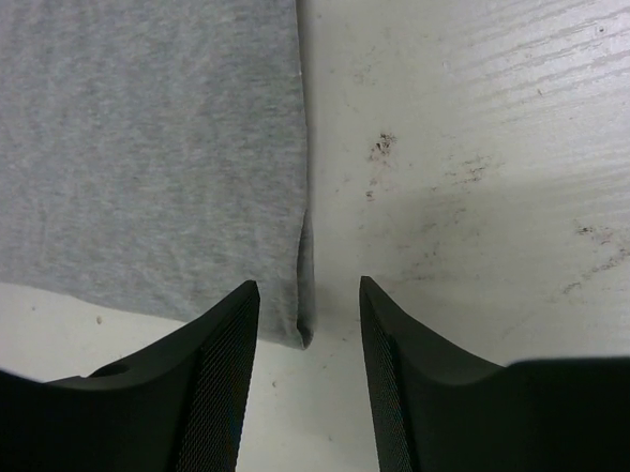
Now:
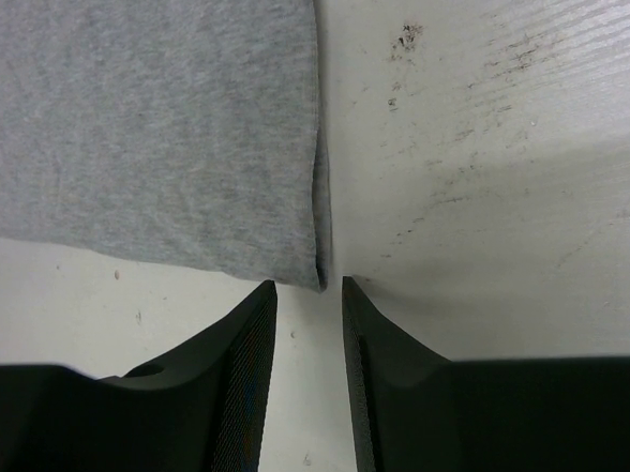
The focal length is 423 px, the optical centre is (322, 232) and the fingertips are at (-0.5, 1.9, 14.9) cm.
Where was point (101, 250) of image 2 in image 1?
[88, 300]
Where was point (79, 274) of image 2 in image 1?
[58, 317]
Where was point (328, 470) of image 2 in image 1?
out of view
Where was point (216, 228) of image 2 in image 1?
[206, 288]
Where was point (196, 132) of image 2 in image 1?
[190, 199]
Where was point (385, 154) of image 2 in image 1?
[362, 236]
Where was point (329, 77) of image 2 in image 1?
[316, 169]
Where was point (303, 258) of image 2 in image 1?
[286, 321]
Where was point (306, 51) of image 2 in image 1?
[297, 147]
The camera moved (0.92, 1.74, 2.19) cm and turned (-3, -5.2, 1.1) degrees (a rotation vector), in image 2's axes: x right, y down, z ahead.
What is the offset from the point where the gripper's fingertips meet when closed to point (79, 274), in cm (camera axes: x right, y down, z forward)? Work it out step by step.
In image 1: (58, 317)
Lens distortion: small
Without the rotation = (58, 317) rotated by (3, 5.2, -1.1) degrees = (112, 295)
Parallax in x = 112 - 79 = 33 px
Pixels from centre = 112 - 322 = -210 px
Depth = (focal length * move right - pixels from centre * move ahead) / parallax = (423 * 0.92 - (-210) * 2.19) / 33 = (389.16 - (-459.9)) / 33 = 849.06 / 33 = 25.7 cm
Right of the camera = (x - centre x) * depth / focal length = (79 - 322) * 25.7 / 423 = -14.8 cm
Down from the camera = (y - centre y) * depth / focal length = (274 - 232) * 25.7 / 423 = 2.6 cm
Offset = (right, down, depth) - fingertips = (-14.8, 2.6, 25.7) - (-0.5, 1.9, 14.9) = (-14.3, 0.7, 10.8) cm
If I closed now, would that point be between the fingertips? no
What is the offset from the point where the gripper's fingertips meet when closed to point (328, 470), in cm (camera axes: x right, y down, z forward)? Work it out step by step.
In image 1: out of view, so can't triangulate
Depth by eye: about 18.1 cm
Right of the camera = (x - centre x) * depth / focal length = (328 - 322) * 18.1 / 423 = 0.3 cm
Down from the camera = (y - centre y) * depth / focal length = (470 - 232) * 18.1 / 423 = 10.2 cm
Offset = (right, down, depth) - fingertips = (0.3, 10.2, 18.1) - (-0.5, 1.9, 14.9) = (0.8, 8.3, 3.2) cm
If I closed now, would that point be between the fingertips? no
